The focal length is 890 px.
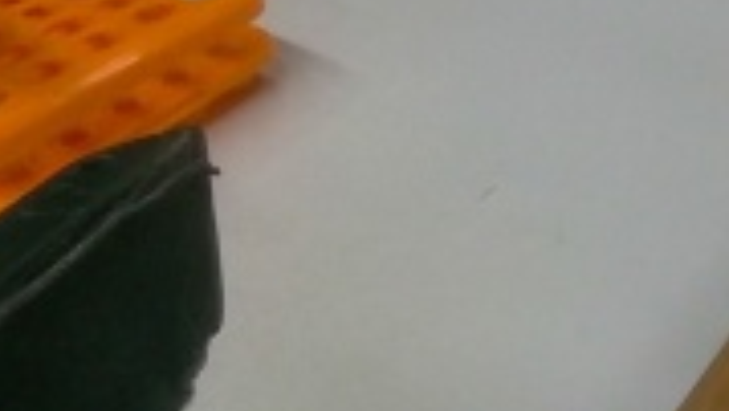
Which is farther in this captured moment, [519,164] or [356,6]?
[356,6]

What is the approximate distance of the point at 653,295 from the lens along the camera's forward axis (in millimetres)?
254

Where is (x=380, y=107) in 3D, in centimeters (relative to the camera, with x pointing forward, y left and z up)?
(35.6, -0.8, 3.9)

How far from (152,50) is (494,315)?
15.8cm

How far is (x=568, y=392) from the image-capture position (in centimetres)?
23.7

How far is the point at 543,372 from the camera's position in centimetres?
24.4

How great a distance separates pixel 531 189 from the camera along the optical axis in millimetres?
301

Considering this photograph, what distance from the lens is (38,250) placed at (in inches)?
2.73

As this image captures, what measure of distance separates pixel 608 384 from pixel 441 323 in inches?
2.11

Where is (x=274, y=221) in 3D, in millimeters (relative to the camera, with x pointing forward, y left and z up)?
(318, 29, -5)

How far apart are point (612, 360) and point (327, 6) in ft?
0.82

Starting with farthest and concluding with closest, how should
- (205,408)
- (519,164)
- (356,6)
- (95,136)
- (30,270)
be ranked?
1. (356,6)
2. (95,136)
3. (519,164)
4. (205,408)
5. (30,270)

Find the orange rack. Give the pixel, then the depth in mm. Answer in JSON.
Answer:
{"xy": [83, 34], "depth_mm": 352}

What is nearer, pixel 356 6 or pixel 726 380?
pixel 726 380

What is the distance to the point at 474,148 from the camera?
0.32 meters

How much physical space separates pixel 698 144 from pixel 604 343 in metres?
0.09

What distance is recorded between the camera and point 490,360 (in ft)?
0.83

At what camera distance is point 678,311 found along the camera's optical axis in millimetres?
247
